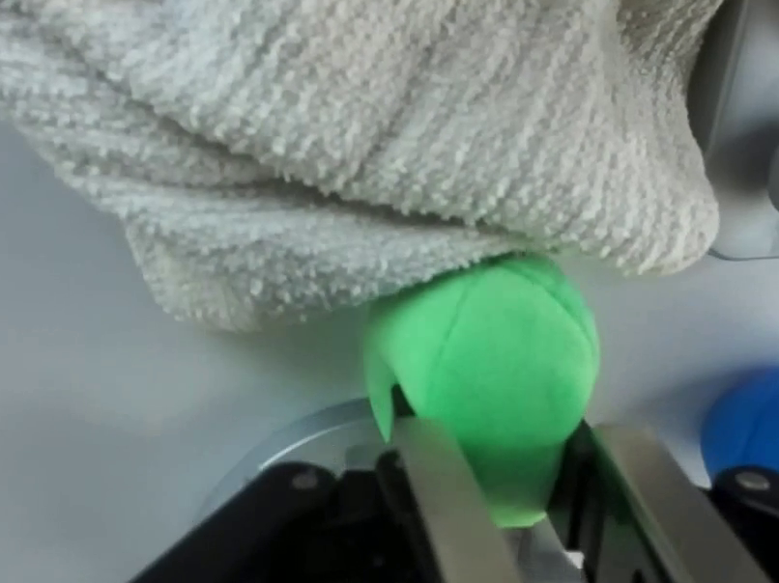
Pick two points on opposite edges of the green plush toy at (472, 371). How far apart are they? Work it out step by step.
True size ≈ 5.1 cm
Edges: (367, 329), (582, 416)
Apparent size = √((582 − 367)² + (416 − 329)²) = 232 px
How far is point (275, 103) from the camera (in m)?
0.128
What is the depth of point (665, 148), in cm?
17.0
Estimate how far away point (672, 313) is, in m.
0.228
